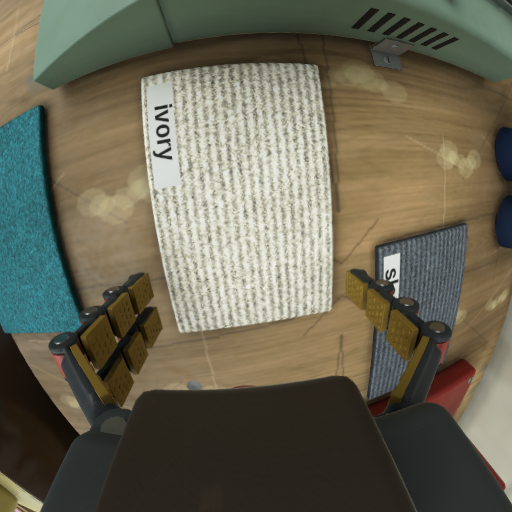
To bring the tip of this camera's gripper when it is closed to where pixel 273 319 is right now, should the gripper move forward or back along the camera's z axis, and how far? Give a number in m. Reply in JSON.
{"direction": "forward", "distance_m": 0.032}

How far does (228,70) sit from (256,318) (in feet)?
0.614

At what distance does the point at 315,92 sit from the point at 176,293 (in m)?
0.181

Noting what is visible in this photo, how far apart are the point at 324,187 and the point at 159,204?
0.117 meters

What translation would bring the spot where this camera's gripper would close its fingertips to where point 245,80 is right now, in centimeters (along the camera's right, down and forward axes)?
(-0.3, -14.5, -2.2)

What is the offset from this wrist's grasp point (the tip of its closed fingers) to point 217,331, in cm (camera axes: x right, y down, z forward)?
(-2.9, 3.9, 3.9)

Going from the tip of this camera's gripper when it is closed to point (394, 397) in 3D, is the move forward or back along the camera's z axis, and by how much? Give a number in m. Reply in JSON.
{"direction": "back", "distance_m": 0.105}

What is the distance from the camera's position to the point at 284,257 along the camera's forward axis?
185 mm

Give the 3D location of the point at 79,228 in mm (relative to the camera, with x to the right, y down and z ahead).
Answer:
(-140, -22, 166)

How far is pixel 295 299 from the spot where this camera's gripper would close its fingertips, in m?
0.047

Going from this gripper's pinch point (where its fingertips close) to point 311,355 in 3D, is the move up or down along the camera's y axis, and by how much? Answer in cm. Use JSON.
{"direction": "down", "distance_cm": 7.2}

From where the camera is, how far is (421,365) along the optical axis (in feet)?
0.232

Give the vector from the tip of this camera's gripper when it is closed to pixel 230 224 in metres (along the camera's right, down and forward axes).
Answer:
(-0.014, -0.046, 0.006)

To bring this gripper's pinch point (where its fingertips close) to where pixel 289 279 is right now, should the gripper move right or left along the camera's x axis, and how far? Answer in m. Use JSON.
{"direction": "right", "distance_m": 0.029}

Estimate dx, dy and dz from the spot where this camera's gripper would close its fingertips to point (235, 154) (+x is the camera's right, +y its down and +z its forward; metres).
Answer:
(-0.010, -0.093, -0.007)

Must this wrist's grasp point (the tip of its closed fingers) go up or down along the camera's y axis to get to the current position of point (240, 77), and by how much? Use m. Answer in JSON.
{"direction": "up", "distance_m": 0.147}

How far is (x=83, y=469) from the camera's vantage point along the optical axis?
0.029 m

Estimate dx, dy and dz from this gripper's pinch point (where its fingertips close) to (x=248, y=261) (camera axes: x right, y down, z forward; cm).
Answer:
(-0.2, -2.1, 1.6)

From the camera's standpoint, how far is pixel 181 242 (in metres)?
0.172

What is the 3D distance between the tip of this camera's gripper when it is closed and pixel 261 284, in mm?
24
